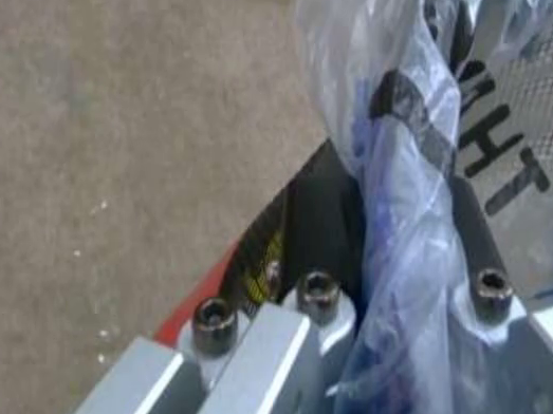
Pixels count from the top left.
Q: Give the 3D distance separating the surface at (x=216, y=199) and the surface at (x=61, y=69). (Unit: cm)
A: Roughly 21.7 centimeters.
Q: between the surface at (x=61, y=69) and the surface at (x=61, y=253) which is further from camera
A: The surface at (x=61, y=69).
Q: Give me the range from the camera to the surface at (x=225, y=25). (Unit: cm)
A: Roughly 74.9 centimeters.
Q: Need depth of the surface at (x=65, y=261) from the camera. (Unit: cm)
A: Roughly 50.9 centimeters.
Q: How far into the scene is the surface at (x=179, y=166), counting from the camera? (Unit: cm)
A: Roughly 60.3 centimeters.
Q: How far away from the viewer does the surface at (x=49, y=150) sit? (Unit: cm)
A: Roughly 56.2 centimeters.
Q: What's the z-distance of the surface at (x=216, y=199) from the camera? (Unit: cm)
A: Roughly 59.7 centimeters.
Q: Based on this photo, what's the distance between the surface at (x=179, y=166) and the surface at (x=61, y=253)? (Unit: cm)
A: Roughly 14.7 centimeters.
